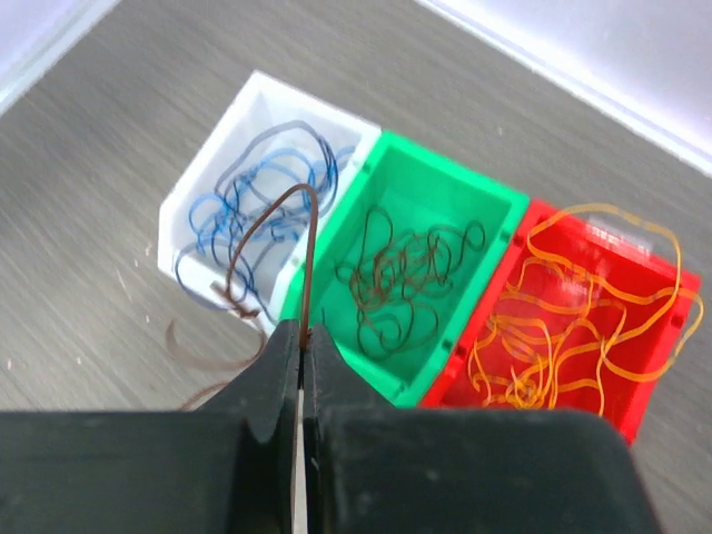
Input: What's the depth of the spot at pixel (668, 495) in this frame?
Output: Close to 37.8 centimetres.
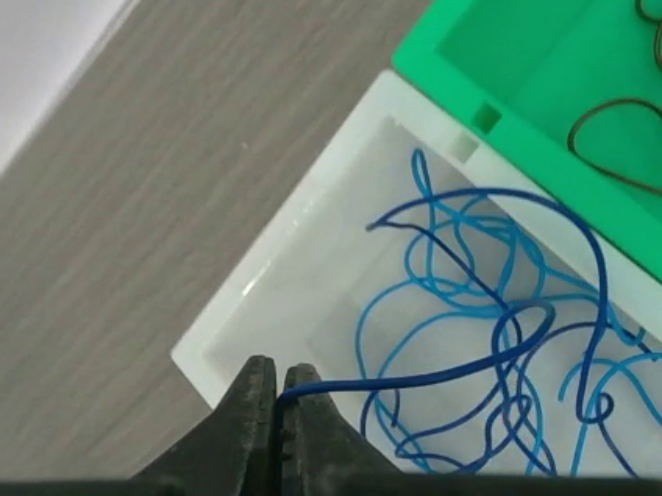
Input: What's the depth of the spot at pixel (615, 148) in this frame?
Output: Close to 24.2 centimetres.
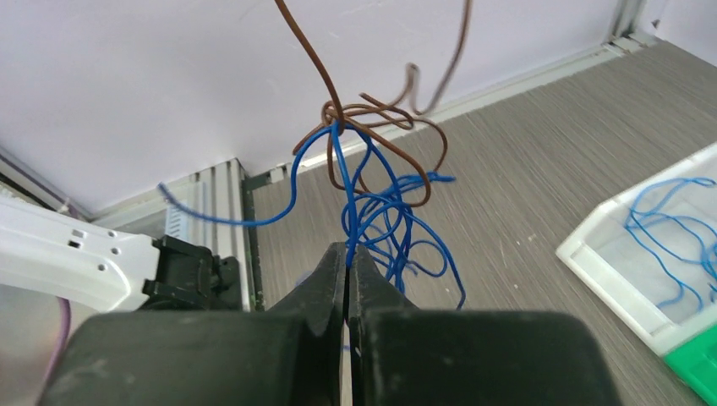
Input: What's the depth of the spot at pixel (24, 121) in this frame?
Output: Close to 50.9 centimetres.
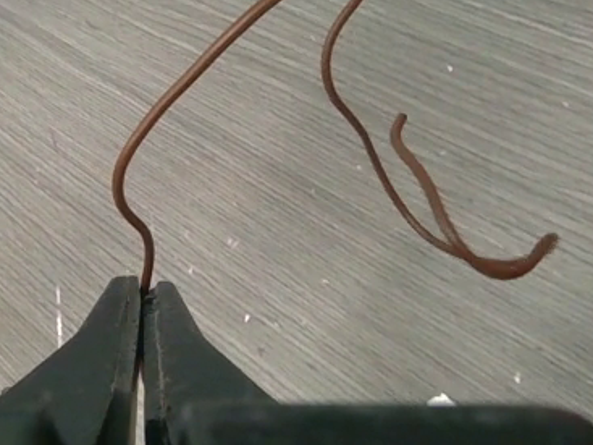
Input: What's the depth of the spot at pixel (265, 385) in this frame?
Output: Close to 29.3 centimetres.
